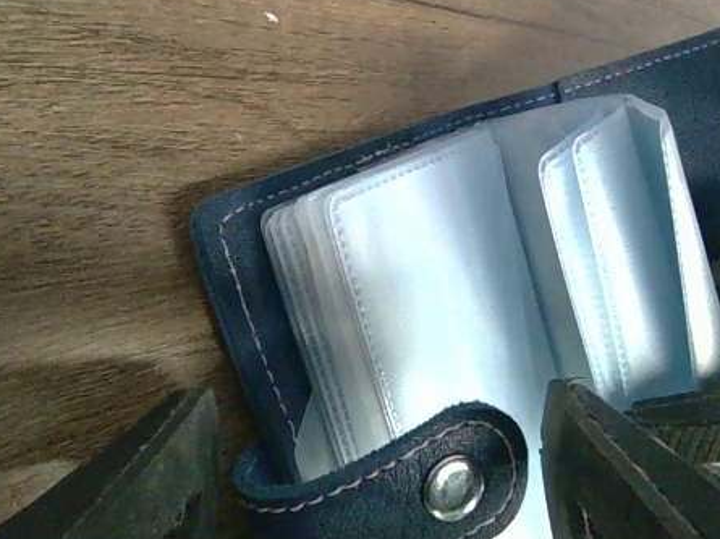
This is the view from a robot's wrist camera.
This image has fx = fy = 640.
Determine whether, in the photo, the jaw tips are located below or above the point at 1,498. In the photo, the jaw tips are above the point at 1,498.
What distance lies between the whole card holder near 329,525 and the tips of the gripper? It's 1.7 centimetres.
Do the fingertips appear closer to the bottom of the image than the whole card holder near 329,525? No.
